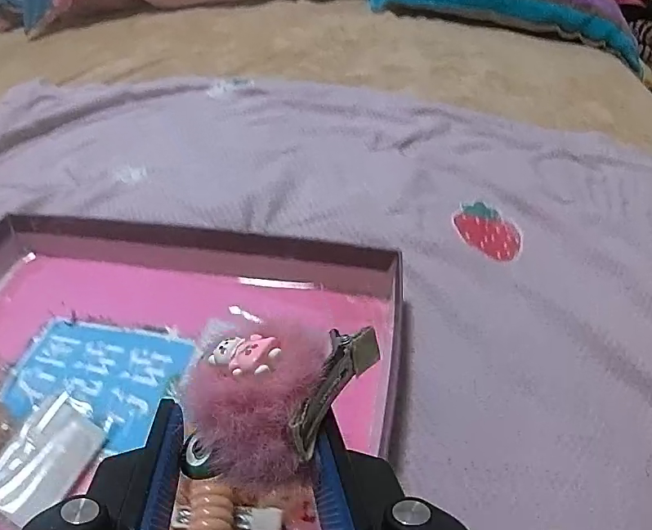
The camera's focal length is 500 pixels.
The distance between the lens and point column 293, row 134 is 0.491 m.
The z-distance from the camera to point column 645, row 96 is 0.715 m.
For point column 331, row 473 versus point column 501, row 202, the deeper object is point column 501, row 202.
Going straight from point column 121, row 489 to point column 501, row 202 covers 0.390 m.
The depth of point column 591, row 85 exceeds that of point column 553, row 376 by 0.448 m.
